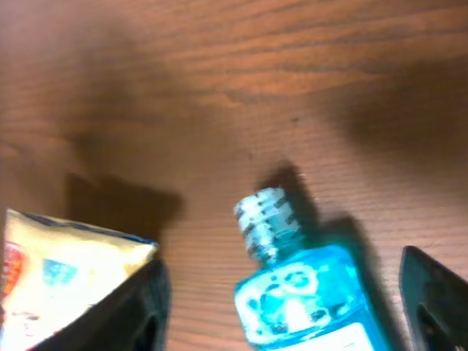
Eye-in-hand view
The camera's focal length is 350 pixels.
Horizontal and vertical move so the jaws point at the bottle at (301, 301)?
Roughly 1.2 centimetres to the right and 6.2 centimetres down.
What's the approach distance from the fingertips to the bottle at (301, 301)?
5.2 centimetres in the pointing direction.
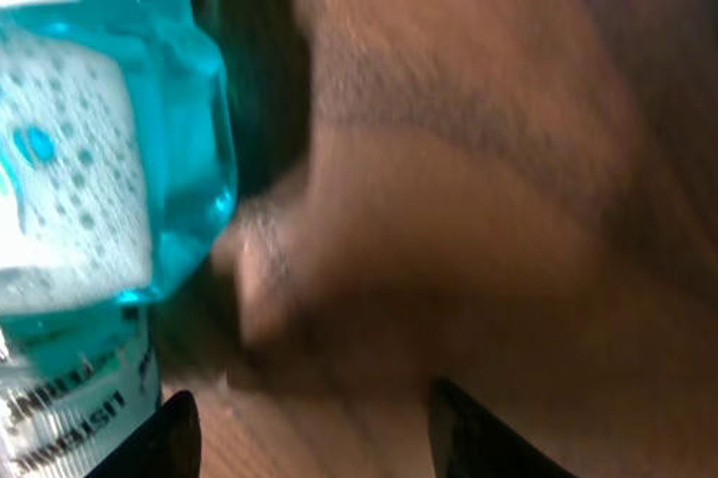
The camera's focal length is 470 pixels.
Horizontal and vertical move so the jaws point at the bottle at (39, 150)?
Roughly 2.8 centimetres to the left and 6.0 centimetres up.
